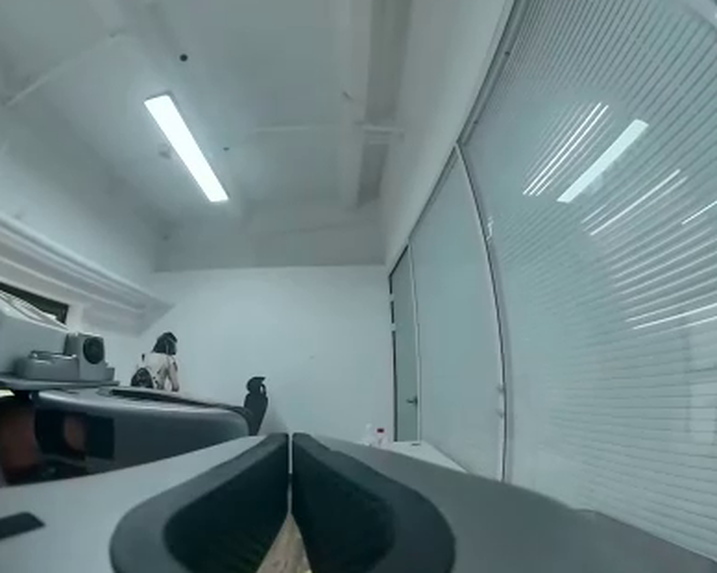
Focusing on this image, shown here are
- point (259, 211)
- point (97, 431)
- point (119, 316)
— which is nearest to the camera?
point (97, 431)

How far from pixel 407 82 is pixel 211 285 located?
3.004 metres

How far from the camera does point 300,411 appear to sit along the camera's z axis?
281.9 centimetres

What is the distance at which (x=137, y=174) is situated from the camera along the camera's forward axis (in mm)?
2437

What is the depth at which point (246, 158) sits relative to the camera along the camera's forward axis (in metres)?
2.713

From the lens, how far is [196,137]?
5.602 feet

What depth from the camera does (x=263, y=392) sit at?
2.432 meters

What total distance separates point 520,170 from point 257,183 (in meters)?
2.902

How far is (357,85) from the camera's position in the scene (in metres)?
2.073

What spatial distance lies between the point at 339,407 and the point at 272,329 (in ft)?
3.734

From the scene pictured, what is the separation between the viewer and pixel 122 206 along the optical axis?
2.469m

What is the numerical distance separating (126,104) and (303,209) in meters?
2.374

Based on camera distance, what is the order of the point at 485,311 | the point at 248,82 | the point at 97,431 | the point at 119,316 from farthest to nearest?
the point at 119,316
the point at 248,82
the point at 485,311
the point at 97,431

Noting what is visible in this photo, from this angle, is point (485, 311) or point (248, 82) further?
point (248, 82)

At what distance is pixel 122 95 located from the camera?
1591 millimetres

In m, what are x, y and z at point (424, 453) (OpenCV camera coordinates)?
(0.428, 0.986, 1.561)

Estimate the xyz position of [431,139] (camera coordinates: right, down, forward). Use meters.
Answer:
(0.511, -0.960, 1.778)

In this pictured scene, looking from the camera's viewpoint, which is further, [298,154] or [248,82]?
[298,154]

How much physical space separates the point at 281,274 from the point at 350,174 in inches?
55.66

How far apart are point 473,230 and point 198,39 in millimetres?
2283

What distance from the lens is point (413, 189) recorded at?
227.4 centimetres

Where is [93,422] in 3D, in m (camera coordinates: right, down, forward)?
(-0.117, 0.064, 0.083)

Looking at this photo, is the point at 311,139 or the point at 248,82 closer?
the point at 248,82
